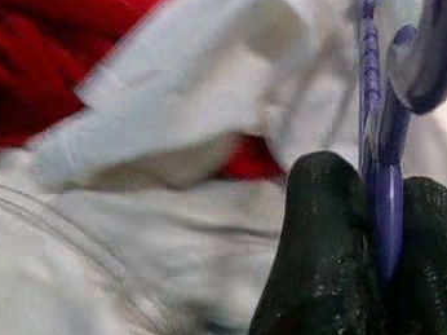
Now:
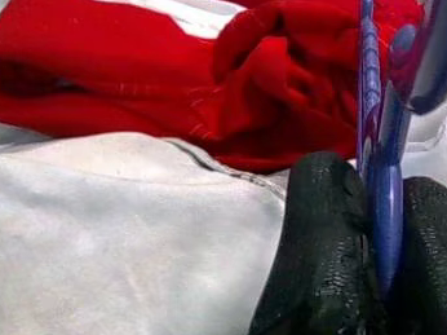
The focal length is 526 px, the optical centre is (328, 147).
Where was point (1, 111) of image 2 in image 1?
out of view
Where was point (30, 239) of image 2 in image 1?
out of view
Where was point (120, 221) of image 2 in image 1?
out of view
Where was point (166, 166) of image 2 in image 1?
out of view
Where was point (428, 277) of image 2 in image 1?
on the gripper
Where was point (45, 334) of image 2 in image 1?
out of view
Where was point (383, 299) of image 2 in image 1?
on the gripper
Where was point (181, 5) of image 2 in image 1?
out of view
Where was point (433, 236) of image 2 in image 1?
on the gripper
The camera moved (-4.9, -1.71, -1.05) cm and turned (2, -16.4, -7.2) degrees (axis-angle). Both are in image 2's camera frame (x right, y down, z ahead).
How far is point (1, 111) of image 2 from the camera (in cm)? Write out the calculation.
Match in image 1: out of view, so can't triangulate
Estimated depth ≈ 27.5 cm
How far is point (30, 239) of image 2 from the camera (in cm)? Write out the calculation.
Match in image 1: out of view, so can't triangulate
Estimated depth ≈ 21.6 cm
